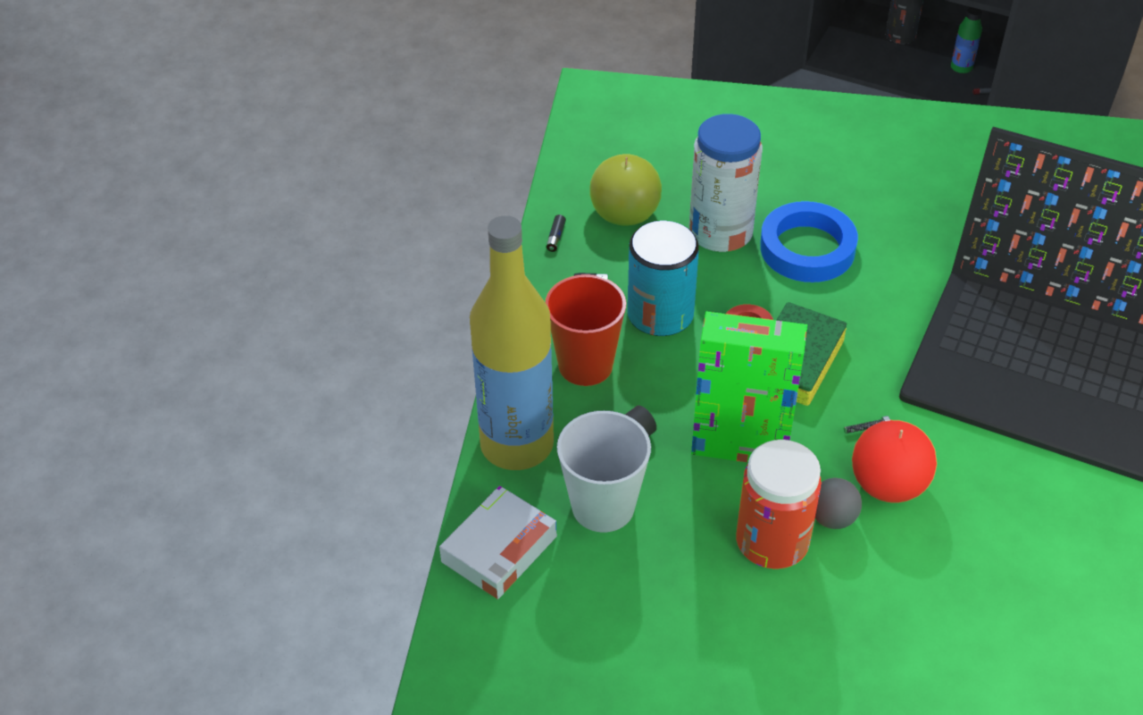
the spot at [802, 508] z-depth (meters): 1.35
the cup at pixel [604, 459] camera depth (meters): 1.47
the ball at pixel [838, 503] depth estimate (meters): 1.42
the spot at [1127, 320] camera distance (meters): 1.61
the laptop at pixel [1044, 307] depth (meters): 1.63
camera depth of the bolt at pixel [863, 425] (meters): 1.53
distance camera to the spot at [1050, 273] (meters): 1.62
